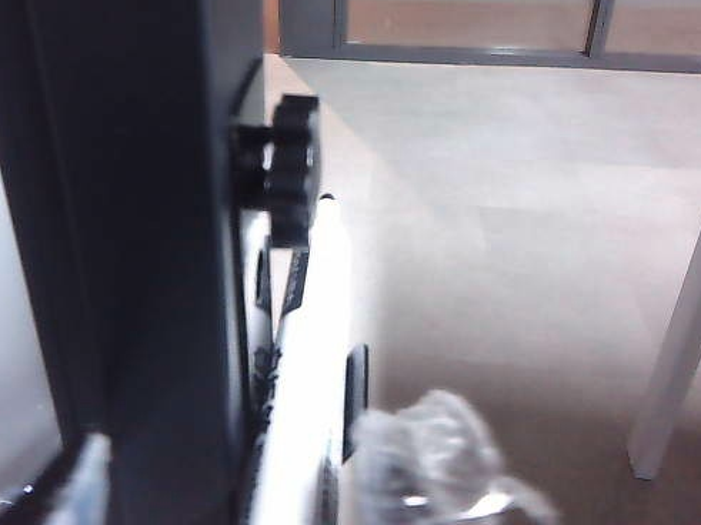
Which lateral direction should the end effector move to get clear of the marker pen at (307, 341)?
Answer: Left
Going by the picture alone, is the black knob at (289, 164) up or down from the marker pen at (307, 341)? One word.
Answer: Up
